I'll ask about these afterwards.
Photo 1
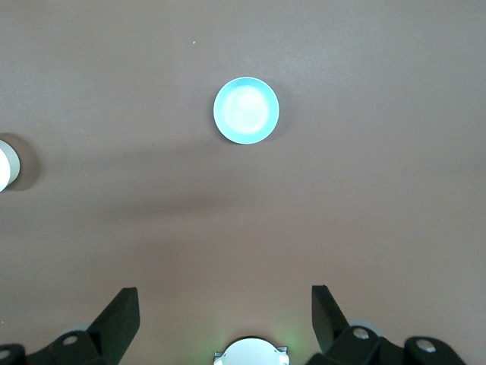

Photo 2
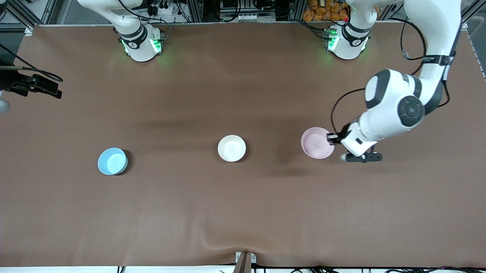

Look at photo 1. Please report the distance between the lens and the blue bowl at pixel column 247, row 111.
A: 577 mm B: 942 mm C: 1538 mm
A: 577 mm

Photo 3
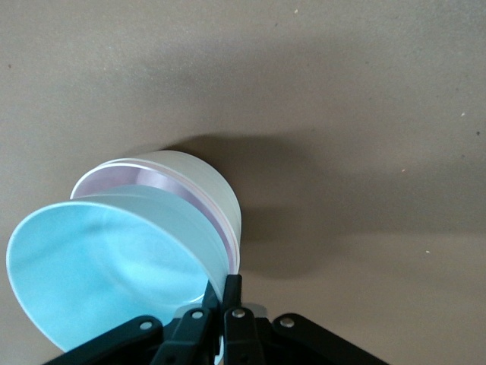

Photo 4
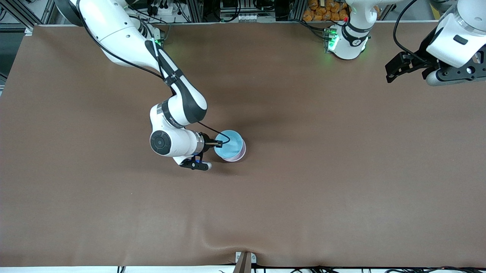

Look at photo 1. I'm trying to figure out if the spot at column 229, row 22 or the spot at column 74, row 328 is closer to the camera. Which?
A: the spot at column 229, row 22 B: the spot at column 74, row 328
A: the spot at column 229, row 22

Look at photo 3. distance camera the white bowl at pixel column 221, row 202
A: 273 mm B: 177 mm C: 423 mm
B: 177 mm

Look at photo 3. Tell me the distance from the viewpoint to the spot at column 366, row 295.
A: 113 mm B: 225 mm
B: 225 mm

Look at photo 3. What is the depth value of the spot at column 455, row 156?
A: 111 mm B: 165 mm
B: 165 mm

